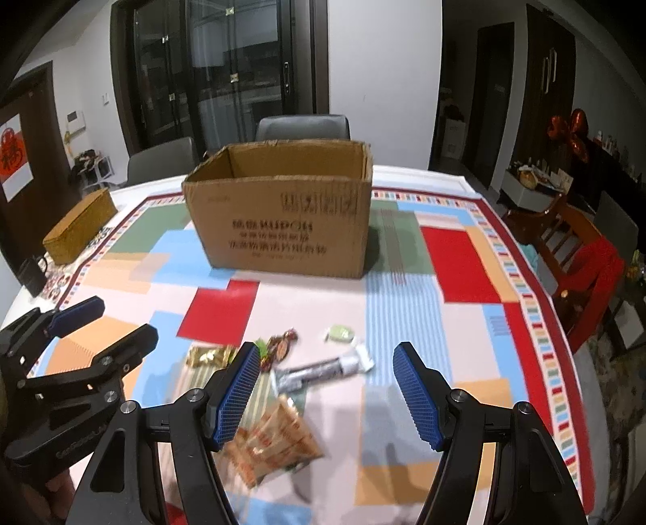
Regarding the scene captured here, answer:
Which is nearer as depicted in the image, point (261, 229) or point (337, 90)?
point (261, 229)

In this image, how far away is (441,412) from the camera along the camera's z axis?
0.226ft

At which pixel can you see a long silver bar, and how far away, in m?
(319,370), 0.233 m

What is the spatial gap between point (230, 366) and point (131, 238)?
1.842ft

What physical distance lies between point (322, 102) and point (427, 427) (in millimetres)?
1420

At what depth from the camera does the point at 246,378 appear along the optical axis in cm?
9.6

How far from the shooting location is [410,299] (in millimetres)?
309

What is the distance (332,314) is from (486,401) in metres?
0.21

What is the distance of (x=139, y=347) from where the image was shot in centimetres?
11.0

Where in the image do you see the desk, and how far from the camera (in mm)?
[464, 323], 281 mm

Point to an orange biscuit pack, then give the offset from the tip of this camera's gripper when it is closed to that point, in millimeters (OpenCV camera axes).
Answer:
(270, 440), offset (-46, 95, 38)

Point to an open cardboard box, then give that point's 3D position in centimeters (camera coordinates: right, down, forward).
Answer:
[282,226], at (-5.1, -6.0, 28.3)

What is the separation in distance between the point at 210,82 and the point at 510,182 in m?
2.53

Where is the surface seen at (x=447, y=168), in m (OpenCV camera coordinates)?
(1.499, -1.360, 2.618)

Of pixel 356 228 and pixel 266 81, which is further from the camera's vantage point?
pixel 266 81

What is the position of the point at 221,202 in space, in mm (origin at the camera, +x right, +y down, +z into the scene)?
(-123, -89, 265)

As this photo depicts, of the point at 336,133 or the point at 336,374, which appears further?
the point at 336,133

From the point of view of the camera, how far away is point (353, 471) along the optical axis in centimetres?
17.4

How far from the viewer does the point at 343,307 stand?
0.31 meters

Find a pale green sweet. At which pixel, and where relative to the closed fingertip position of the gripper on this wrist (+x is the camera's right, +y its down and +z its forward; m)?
(340, 333), offset (0.015, 0.025, 0.141)

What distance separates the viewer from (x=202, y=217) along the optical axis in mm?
285

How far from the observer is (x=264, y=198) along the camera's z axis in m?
0.26
